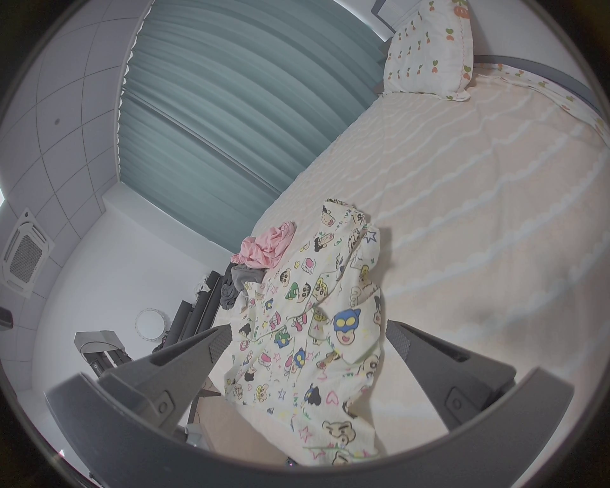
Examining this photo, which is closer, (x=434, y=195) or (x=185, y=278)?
(x=434, y=195)

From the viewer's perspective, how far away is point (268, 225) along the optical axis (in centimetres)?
116.4

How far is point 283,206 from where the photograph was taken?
3.683 feet

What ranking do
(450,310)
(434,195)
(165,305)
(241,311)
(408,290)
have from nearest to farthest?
(450,310)
(408,290)
(434,195)
(241,311)
(165,305)

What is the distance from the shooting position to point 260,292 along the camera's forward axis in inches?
23.20

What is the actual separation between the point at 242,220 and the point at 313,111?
1605 mm

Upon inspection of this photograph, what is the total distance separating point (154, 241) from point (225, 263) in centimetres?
123.8

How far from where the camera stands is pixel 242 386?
14.23 inches

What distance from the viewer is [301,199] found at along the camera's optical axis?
33.13 inches

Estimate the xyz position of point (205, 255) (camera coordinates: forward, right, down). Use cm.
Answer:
(247.2, -164.5, 17.5)

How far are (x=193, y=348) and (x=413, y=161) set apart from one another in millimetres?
450

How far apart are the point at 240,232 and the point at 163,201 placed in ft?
4.425

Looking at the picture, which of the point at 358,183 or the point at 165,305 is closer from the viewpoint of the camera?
the point at 358,183

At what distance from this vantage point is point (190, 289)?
2249 millimetres

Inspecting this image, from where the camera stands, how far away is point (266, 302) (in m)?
0.490

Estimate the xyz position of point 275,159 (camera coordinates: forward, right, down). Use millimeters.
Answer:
(1505, -285, -843)

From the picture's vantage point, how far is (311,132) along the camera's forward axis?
50.33 inches

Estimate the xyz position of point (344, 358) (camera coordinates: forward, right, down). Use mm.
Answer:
(201, 56, 160)

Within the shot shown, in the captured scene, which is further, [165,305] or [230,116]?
[165,305]

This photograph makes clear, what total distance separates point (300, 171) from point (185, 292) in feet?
8.018

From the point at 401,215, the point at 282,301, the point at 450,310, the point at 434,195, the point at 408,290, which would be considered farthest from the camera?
the point at 282,301

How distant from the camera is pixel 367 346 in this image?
0.185 meters

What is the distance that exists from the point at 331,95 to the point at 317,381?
1.624 meters
